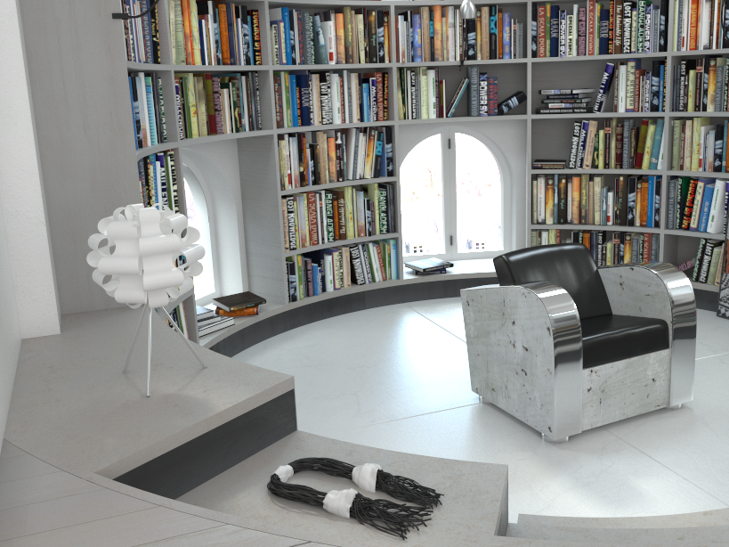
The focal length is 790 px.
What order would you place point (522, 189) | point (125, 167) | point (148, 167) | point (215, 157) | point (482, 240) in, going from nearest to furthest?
point (125, 167) < point (148, 167) < point (215, 157) < point (522, 189) < point (482, 240)

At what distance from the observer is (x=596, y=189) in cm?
540

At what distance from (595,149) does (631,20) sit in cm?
86

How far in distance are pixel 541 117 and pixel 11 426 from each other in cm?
418

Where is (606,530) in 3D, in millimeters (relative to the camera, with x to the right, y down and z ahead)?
(648, 687, 2102)

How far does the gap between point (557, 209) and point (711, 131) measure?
1.13 m

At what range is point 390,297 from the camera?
557cm

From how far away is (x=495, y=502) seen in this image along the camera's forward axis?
194cm

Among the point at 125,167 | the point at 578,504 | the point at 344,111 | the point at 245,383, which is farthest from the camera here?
the point at 344,111

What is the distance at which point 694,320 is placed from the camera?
11.7 ft

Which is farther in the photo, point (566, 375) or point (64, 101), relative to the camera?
point (566, 375)

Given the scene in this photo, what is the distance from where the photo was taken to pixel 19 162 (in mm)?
2732

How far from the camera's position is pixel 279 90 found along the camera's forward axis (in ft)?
16.1

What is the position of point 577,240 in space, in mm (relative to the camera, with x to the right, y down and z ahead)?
(1511, -231, 5555)

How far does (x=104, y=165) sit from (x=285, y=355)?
6.20ft

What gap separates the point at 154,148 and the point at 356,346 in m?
1.72

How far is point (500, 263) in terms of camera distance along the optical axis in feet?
12.5

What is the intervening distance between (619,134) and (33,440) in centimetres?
435

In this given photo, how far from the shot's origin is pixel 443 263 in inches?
226

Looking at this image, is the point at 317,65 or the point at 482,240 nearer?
the point at 317,65

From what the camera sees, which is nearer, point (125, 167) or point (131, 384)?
point (131, 384)

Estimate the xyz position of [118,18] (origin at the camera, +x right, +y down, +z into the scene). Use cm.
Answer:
(-92, -96, 298)

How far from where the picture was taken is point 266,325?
4944 millimetres
